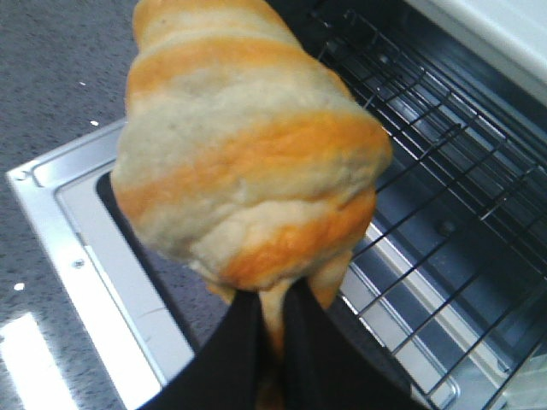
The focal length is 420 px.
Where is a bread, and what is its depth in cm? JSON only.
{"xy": [251, 157], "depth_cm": 9.8}
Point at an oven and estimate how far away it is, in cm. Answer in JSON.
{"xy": [441, 303], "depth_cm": 25.4}
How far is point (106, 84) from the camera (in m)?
0.35
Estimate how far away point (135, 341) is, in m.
0.23
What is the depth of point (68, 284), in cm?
23.7
